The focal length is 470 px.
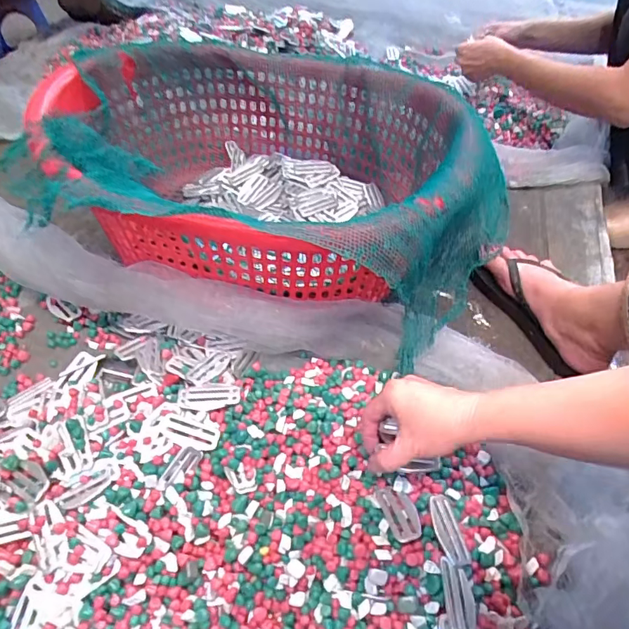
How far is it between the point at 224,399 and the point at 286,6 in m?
1.112

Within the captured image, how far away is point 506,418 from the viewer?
1.144ft

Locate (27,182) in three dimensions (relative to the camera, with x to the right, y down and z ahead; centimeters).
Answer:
(-27.0, -12.4, 43.9)

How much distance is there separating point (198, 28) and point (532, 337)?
1.004 metres

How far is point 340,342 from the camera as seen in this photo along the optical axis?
581 millimetres

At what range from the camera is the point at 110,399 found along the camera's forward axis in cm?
48.4

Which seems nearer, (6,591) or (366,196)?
(6,591)

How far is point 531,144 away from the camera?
872 mm

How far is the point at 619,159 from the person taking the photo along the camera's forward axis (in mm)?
814

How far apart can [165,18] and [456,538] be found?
117.3cm

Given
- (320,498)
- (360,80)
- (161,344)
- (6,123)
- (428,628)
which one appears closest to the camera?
(428,628)

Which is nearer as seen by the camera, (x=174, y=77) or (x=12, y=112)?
(x=174, y=77)

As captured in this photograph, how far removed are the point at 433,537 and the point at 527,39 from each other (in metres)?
0.948

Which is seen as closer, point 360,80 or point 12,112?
point 360,80

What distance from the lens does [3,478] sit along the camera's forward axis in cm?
43.3

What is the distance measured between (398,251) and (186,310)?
0.249 metres

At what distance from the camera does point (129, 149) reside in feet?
2.204

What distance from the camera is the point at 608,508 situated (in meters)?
0.397

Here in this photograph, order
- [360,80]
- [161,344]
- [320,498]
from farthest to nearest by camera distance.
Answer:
[360,80] > [161,344] > [320,498]

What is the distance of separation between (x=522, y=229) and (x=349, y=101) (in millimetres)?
355

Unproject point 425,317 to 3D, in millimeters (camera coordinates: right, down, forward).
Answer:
(138, 4, 581)

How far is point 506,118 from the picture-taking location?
0.862 meters

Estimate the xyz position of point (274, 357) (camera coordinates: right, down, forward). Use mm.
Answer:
(-48, 51, 550)
